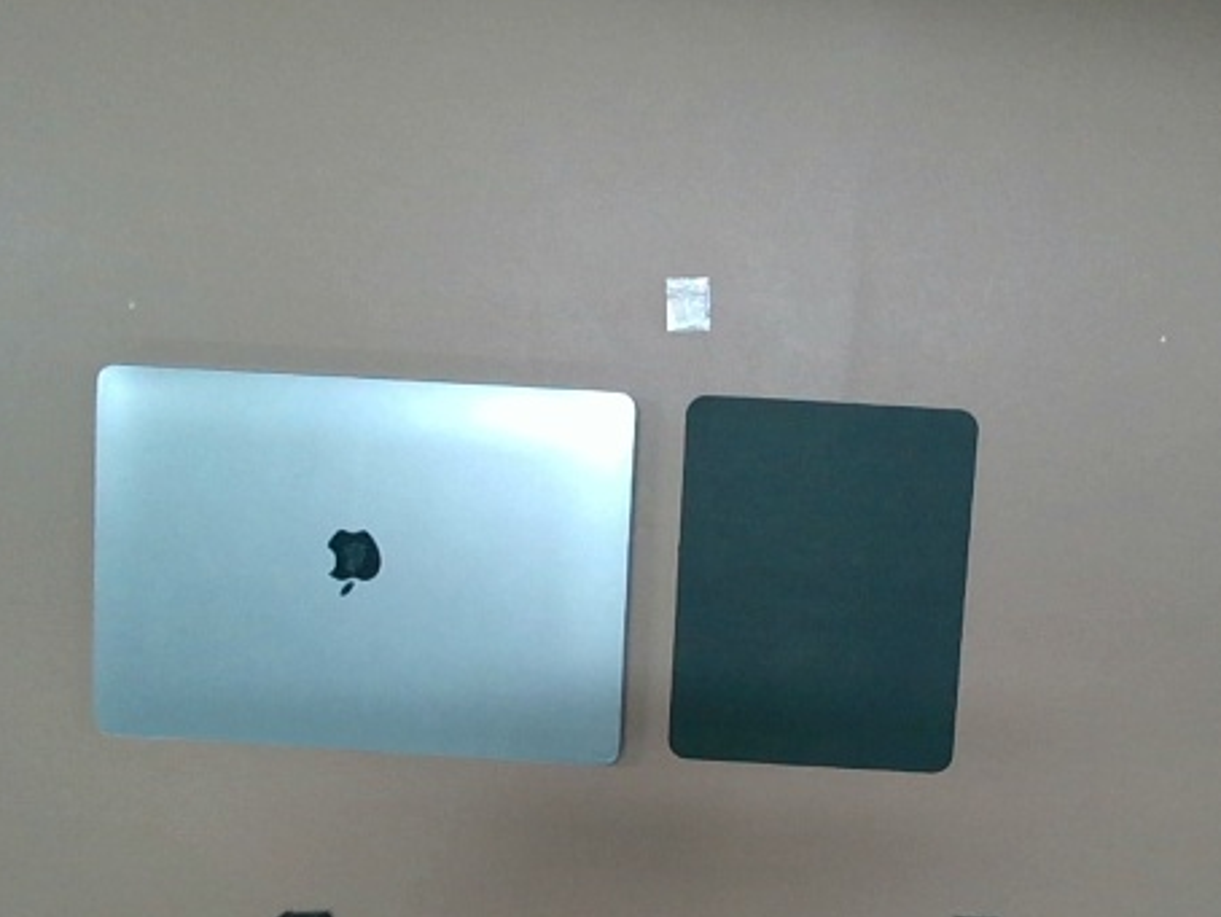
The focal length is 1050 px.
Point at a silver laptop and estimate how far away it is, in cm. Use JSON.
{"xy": [369, 563], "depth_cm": 58.7}
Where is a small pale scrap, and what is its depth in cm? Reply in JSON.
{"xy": [687, 294], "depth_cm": 57.9}
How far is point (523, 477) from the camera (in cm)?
58.0
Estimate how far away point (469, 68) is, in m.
0.57
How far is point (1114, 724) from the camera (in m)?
0.59
